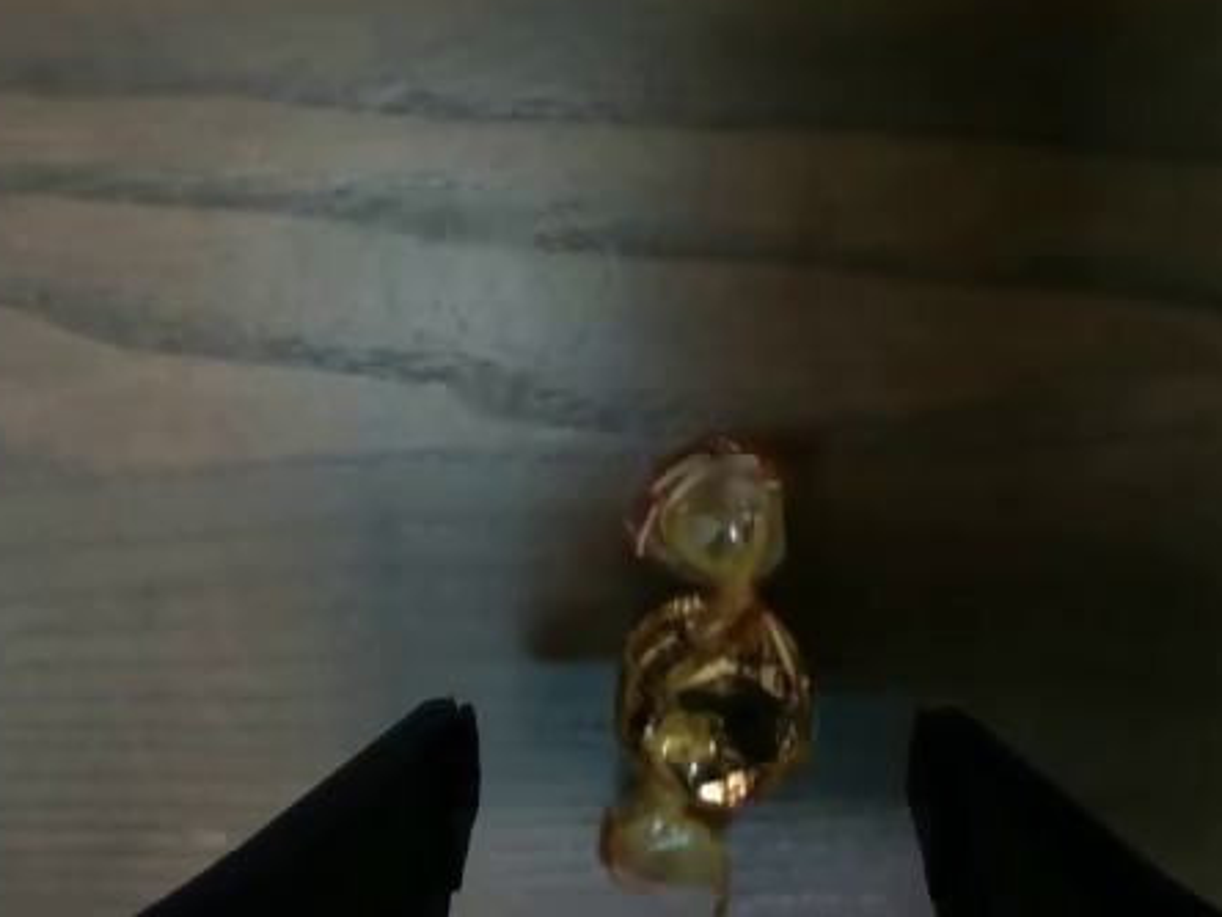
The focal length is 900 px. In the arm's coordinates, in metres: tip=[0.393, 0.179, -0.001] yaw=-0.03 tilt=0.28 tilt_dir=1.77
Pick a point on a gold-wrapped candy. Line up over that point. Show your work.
Gold-wrapped candy: pixel (711, 670)
Going straight down, the gripper lands at: (707, 706)
Gap right in the picture ≈ 0.001 m
Gap up in the picture ≈ 0.007 m
Picture right, in the arm's axes = (cos(yaw), sin(yaw)) = (cos(-0.03), sin(-0.03)) = (1.000, -0.030)
Picture up, in the arm's axes = (-sin(yaw), cos(yaw)) = (0.030, 1.000)
Move = gap right × picture right + gap up × picture up = 0.001 × (1.000, -0.030) + 0.007 × (0.030, 1.000) = (0.001, 0.007) m
New position = tip + move = (0.393, 0.179) + (0.001, 0.007) = (0.394, 0.186) m
Distance to move = √(0.001² + 0.007²) = 0.007 m
Lined up before the move (within 0.02 m)? 0.007 < 0.02, so yes
